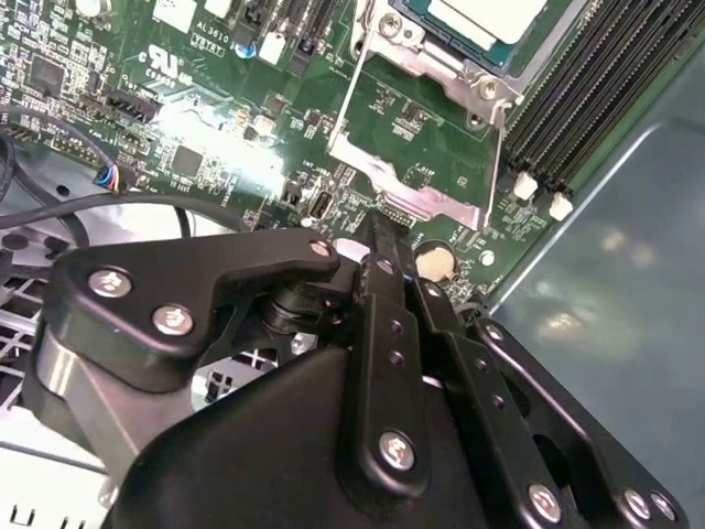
Query: For my depth test, please say which of the cpu at x=485, y=17 and the spot at x=91, y=364 is the farther object.
Result: The cpu at x=485, y=17.
Query: What depth does the camera see the green motherboard at x=221, y=132 at?
Result: 18.4 centimeters.
Query: What is the depth value of the spot at x=487, y=363?
Result: 9.6 centimeters.
Query: Who is nearer to the camera, the spot at x=356, y=292 or the spot at x=152, y=303?
Result: The spot at x=152, y=303.
Query: From the camera, how far is the spot at x=223, y=206?
Result: 19.7 centimeters.
Query: Tell me how far into the scene the spot at x=573, y=320 sits, measured from the camera.
Result: 18.7 centimeters.
Query: What's the distance to the spot at x=431, y=357 from the camera position?
Result: 10.4 centimeters.
